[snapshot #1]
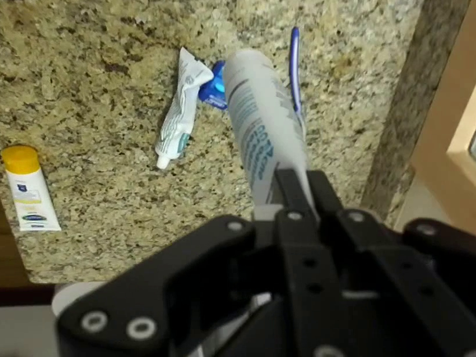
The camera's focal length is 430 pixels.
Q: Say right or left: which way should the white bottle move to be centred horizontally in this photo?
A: Right.
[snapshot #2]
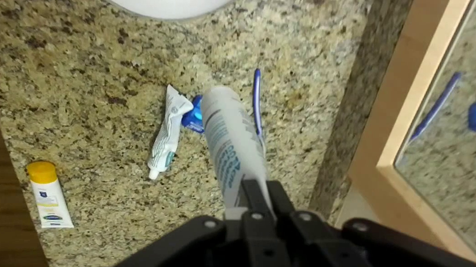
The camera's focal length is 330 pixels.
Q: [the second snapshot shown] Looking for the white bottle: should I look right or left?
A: Left.
